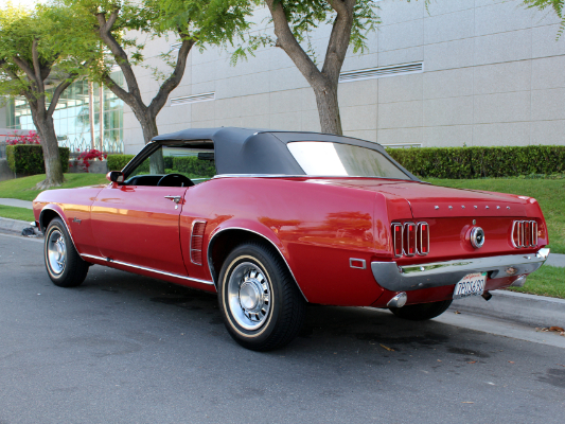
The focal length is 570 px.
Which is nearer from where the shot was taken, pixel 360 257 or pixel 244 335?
pixel 360 257

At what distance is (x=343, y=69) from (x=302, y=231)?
16.2 meters

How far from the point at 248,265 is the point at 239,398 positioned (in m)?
1.11

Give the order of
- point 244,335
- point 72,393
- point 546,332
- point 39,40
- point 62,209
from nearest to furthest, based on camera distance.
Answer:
point 72,393, point 244,335, point 546,332, point 62,209, point 39,40

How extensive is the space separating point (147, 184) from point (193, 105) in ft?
66.8

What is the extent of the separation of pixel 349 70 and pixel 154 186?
14871 millimetres

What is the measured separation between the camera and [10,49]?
20.7 m

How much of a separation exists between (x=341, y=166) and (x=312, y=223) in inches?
40.0

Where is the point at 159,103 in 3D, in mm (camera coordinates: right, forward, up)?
(-3696, 17147, 3267)

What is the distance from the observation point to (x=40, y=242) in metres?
10.2

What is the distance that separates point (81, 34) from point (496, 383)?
49.8 feet

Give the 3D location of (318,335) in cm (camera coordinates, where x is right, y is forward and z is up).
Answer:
(29, 459, -100)

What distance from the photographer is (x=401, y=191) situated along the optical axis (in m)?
3.75

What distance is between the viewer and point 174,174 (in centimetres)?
523

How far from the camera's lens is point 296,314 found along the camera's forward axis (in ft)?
12.7

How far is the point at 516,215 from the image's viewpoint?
13.5 feet

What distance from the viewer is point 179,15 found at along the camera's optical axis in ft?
38.3

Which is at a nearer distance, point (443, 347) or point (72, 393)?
point (72, 393)

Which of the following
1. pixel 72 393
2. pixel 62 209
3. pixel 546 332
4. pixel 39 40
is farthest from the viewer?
pixel 39 40

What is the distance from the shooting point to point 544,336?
4716 mm

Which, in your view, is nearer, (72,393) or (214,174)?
(72,393)

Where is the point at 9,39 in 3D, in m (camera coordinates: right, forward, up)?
(-9.85, 20.65, 6.21)

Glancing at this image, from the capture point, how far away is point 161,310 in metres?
5.36
